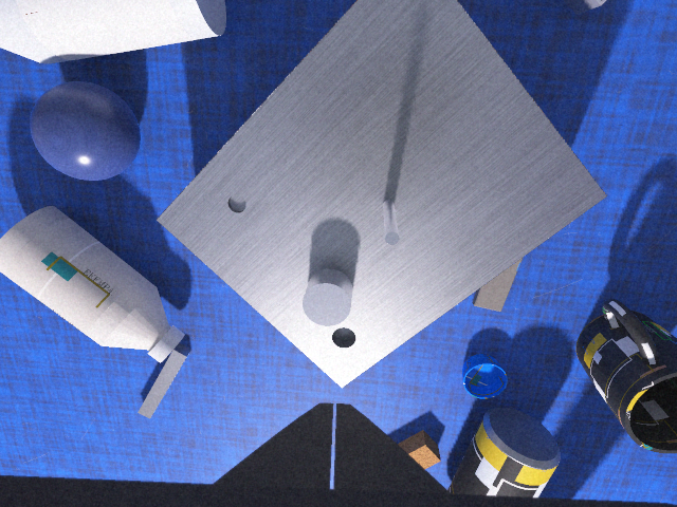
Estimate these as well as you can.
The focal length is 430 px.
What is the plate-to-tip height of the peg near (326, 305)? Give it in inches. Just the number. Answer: 0.9
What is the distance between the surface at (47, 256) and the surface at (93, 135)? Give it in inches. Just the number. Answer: 4.1
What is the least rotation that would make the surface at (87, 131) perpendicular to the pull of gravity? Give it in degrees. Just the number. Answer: 35
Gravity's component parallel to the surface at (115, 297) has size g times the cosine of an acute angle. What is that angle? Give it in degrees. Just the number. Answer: 40
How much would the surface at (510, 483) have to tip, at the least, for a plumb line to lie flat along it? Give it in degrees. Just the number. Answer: 73
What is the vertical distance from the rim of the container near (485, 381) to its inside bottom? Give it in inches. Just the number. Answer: 0.5
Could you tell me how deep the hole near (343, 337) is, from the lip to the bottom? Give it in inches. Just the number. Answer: 0.4
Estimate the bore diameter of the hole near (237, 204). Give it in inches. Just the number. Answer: 0.5
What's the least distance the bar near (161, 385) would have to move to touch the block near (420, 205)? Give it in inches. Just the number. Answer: 4.8
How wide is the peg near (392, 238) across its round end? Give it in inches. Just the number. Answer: 0.3
